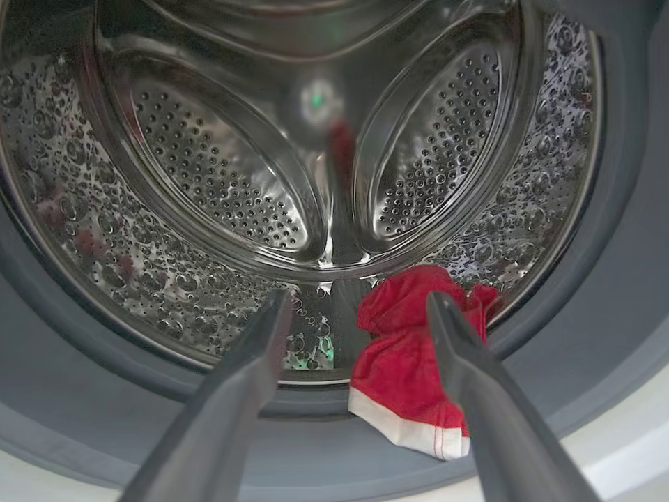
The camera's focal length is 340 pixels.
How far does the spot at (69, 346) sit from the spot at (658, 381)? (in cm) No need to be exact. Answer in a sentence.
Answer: The distance of the spot at (658, 381) from the spot at (69, 346) is about 28 centimetres.
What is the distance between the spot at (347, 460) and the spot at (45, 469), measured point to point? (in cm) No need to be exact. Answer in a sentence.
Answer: Going straight from the spot at (347, 460) to the spot at (45, 469) covers 14 centimetres.
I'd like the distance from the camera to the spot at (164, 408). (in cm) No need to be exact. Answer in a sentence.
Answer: The range from the camera to the spot at (164, 408) is 18 centimetres.
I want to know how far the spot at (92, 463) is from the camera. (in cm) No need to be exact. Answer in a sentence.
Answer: In camera coordinates, the spot at (92, 463) has a depth of 15 centimetres.
